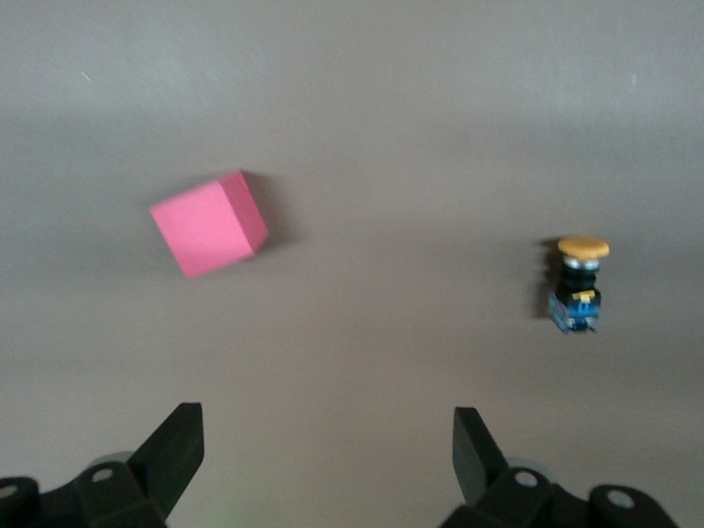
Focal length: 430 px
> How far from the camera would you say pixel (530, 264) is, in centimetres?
Somewhere near 38.7 cm.
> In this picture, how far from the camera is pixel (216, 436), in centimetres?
Roughly 46.4 cm.
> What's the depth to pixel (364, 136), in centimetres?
Pixel (364, 136) sits about 34.8 cm away.
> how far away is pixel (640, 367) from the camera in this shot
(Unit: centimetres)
42.4 cm, roughly.
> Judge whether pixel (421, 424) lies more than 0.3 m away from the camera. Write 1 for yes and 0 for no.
1
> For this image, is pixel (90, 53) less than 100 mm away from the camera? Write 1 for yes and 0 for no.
0
